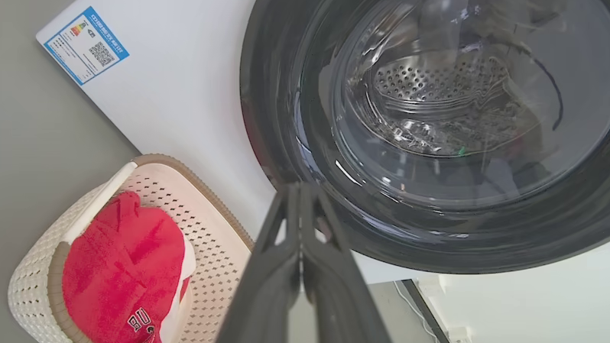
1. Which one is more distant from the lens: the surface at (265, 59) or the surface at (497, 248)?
The surface at (497, 248)
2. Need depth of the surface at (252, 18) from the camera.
37.7 cm
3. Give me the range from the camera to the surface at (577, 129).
40.6 cm
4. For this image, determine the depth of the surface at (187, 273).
52.9 cm
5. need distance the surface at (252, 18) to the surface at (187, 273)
35.1 cm
